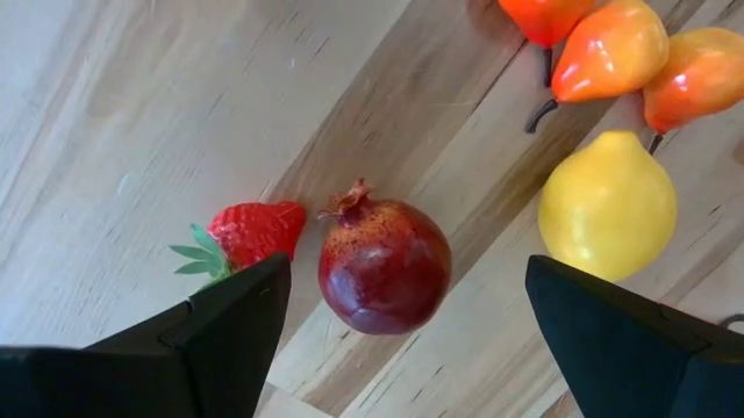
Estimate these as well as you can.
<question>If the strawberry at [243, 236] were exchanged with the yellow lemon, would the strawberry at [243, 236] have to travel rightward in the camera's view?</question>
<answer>yes</answer>
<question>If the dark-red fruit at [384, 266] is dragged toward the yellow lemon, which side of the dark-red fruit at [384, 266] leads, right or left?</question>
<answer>right</answer>
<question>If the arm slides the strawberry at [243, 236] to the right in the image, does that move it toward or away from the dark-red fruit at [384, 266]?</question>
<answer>toward</answer>
